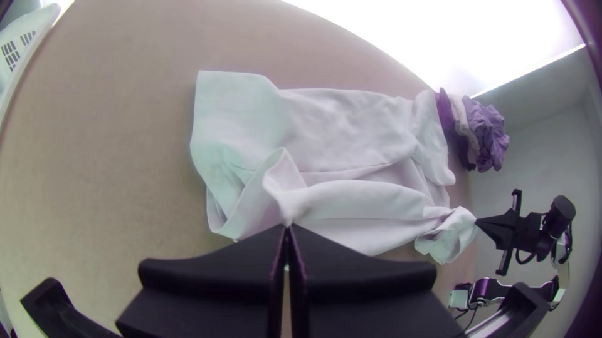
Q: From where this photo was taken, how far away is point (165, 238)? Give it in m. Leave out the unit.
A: 0.171
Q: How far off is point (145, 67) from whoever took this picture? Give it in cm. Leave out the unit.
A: 19.0
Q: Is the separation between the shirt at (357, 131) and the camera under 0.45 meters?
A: yes
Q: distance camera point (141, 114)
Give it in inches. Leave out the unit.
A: 7.1
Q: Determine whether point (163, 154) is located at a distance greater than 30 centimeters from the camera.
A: no
